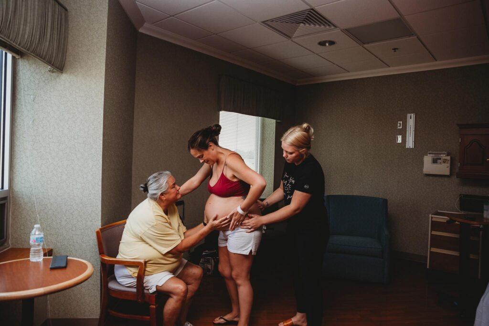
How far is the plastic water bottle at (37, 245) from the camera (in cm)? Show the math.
Edges: (37, 224), (36, 261)
Actual size ≈ 23.1 cm
Size in the image = sqrt((37 - 36)^2 + (261 - 224)^2) = 37 px
Focal length ≈ 340 px
Distance = focal length * actual size / size in the image = 340 * 23.1 / 37 = 212.3 cm
